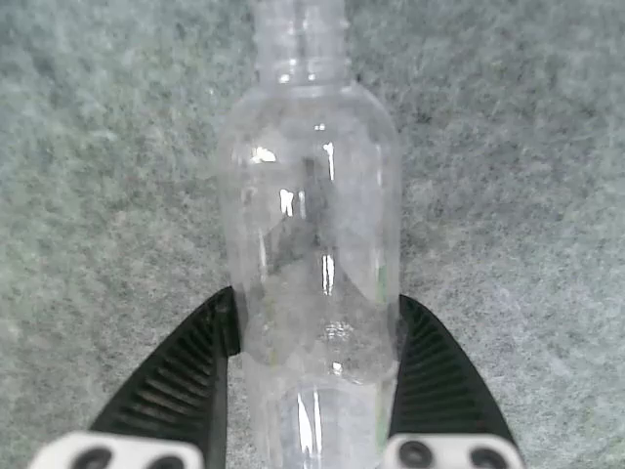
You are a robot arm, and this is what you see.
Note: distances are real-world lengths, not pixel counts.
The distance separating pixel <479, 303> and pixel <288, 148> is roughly 8.0 cm.
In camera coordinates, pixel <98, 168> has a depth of 12.1 cm.
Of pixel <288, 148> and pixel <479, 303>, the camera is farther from pixel <479, 303>.
